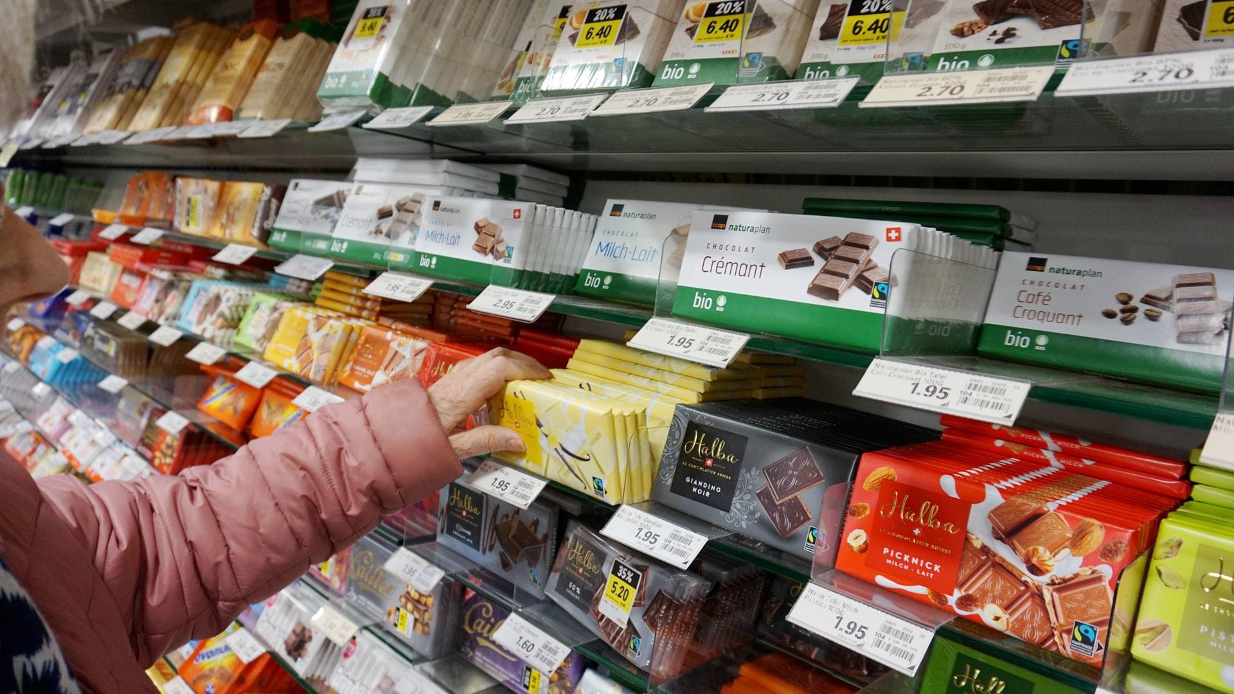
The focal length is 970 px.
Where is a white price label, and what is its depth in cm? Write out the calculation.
Position in the image: (959, 88)
Opposite edges: (865, 97), (1053, 76)
Size in pixels = √((1053 − 865)² + (97 − 76)²) = 189 px
Real size ≈ 9.6 cm
Depth = focal length × real size / size in pixels = 970 × 9.6 / 189 = 49.3 cm
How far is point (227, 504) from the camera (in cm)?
66.6
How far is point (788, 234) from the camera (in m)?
0.613
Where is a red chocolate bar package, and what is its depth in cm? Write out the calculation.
Position in the image: (999, 540)
Opposite edges: (850, 505), (1141, 567)
Size in pixels = √((1141 − 850)² + (567 − 505)²) = 298 px
Real size ≈ 15.8 cm
Depth = focal length × real size / size in pixels = 970 × 15.8 / 298 = 51.4 cm
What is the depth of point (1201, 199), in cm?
62.0
